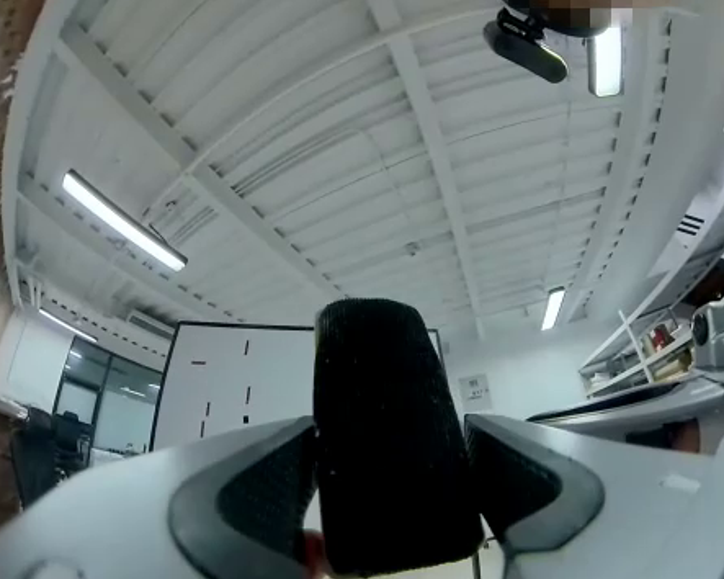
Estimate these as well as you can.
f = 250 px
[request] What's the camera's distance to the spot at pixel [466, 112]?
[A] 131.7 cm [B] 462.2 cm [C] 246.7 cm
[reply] A
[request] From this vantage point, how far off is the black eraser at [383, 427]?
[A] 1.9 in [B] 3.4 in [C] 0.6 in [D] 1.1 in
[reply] B
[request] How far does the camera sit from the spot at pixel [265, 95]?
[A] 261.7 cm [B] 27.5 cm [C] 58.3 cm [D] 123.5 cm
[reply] D
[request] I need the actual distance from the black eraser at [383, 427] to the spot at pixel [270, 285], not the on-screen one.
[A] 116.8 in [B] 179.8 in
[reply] A
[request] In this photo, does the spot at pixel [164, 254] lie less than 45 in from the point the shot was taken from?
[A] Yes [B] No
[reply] B
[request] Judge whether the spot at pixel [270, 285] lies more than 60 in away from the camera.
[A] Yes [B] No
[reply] A
